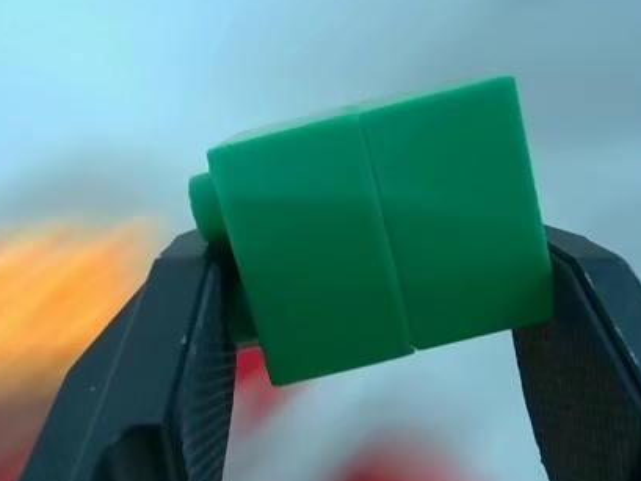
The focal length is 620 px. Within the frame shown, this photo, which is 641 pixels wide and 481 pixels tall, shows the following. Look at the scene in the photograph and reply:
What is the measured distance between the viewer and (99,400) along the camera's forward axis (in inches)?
2.52

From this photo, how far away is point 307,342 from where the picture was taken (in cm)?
8.3

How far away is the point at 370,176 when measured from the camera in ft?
0.255

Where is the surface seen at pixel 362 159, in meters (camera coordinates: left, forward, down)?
(-0.005, 0.077, -0.010)

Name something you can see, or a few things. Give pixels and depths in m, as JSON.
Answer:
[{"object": "green block", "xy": [373, 226], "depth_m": 0.079}]

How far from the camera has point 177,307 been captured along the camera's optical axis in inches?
2.87

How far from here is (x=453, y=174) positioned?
78 mm

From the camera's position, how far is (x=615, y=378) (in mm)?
65

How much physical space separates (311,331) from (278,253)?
0.012m

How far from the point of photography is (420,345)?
8.4 centimetres

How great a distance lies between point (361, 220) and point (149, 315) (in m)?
0.028

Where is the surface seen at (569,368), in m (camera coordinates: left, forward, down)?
(-0.030, 0.075, 0.016)

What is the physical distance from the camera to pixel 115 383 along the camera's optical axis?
0.065 meters

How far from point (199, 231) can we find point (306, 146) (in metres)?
0.020

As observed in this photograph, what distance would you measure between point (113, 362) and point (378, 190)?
0.037m
